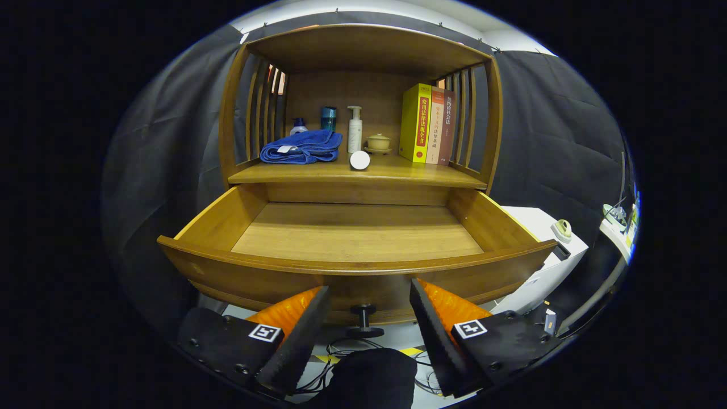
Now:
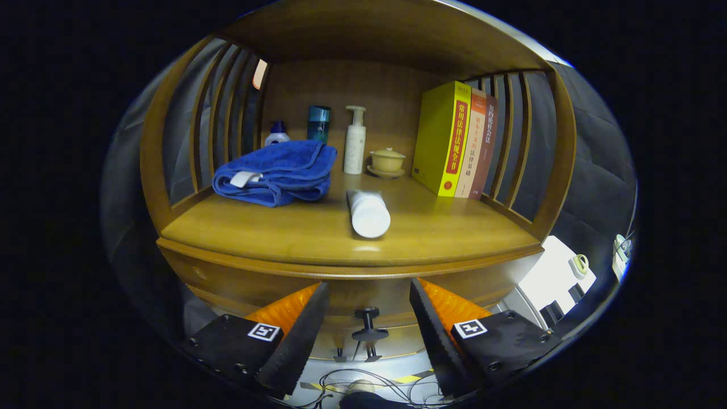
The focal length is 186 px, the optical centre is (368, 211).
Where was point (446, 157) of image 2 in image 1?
[415, 135]
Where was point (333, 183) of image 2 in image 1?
[341, 153]
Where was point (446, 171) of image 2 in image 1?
[417, 145]
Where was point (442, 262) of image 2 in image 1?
[400, 180]
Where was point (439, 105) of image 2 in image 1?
[410, 101]
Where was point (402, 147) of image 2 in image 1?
[390, 133]
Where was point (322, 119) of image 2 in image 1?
[331, 116]
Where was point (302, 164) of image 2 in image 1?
[321, 141]
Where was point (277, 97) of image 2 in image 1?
[296, 100]
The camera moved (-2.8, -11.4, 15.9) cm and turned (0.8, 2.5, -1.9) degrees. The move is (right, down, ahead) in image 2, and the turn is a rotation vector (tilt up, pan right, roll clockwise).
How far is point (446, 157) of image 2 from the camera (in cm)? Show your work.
In image 1: (415, 135)
Lens distortion: too large to triangulate
Estimated depth ≈ 31.2 cm
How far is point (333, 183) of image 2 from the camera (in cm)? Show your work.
In image 1: (341, 153)
Lens distortion: too large to triangulate
Estimated depth ≈ 34.9 cm
